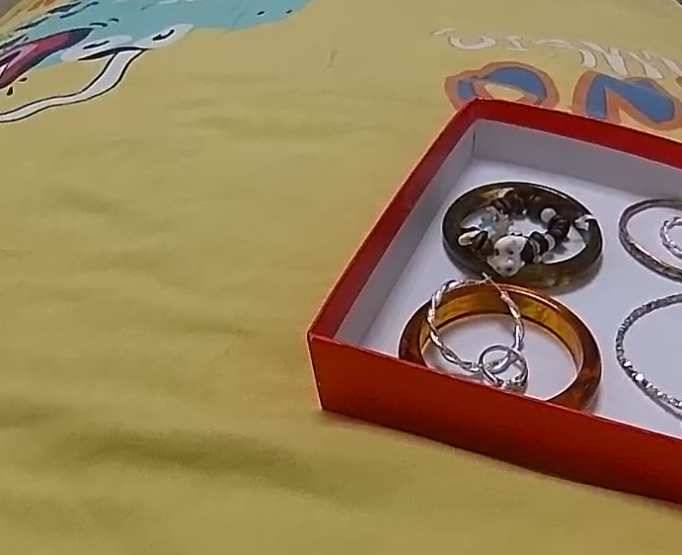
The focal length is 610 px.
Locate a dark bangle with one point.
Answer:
[588, 251]

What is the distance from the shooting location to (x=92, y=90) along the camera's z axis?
50.6 cm

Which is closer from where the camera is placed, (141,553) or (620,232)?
(141,553)

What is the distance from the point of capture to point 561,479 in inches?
6.86

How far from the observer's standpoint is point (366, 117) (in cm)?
38.6

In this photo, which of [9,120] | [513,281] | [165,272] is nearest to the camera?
[513,281]

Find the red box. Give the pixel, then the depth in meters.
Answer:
(596,438), 0.165 meters

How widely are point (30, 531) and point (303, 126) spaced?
0.281 meters

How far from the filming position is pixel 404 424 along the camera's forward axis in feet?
0.645

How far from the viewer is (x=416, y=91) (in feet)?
1.364

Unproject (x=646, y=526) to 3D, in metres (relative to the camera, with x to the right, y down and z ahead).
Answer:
(0.092, 0.073, 0.156)

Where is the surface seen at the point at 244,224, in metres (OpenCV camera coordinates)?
(-0.048, -0.027, 0.302)

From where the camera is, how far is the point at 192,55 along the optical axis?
53.0 cm

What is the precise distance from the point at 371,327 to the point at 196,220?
0.400 feet

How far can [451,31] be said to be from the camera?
561 mm

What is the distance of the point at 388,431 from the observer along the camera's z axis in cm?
19.9

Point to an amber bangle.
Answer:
(577, 350)

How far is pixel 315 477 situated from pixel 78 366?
0.121m

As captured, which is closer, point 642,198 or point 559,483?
point 559,483

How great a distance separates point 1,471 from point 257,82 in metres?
0.336

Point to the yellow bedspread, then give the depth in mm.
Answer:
(142, 310), 263 mm
